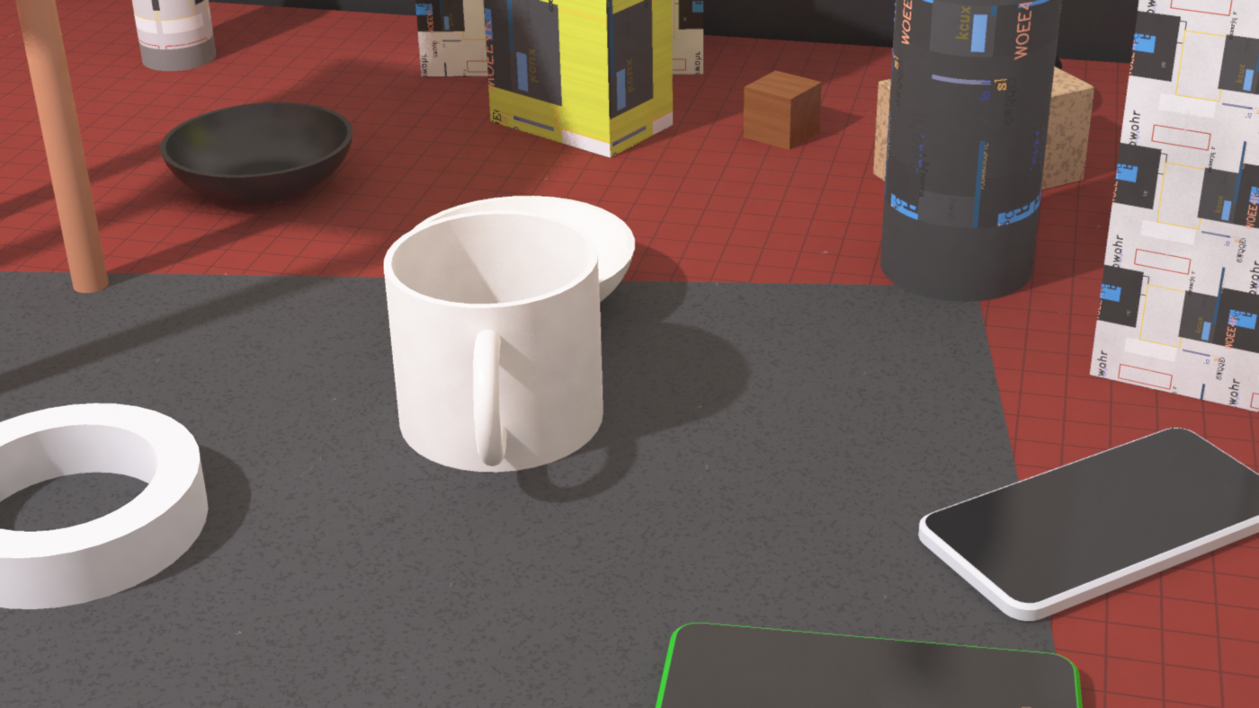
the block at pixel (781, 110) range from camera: 1012 millimetres
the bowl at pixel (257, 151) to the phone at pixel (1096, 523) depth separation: 334 millimetres
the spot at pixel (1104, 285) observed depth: 770 millimetres
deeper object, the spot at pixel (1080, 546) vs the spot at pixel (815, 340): The spot at pixel (815, 340)
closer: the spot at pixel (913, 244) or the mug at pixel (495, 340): The mug at pixel (495, 340)
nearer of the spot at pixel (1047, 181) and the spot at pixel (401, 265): The spot at pixel (401, 265)
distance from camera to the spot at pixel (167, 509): 675 millimetres
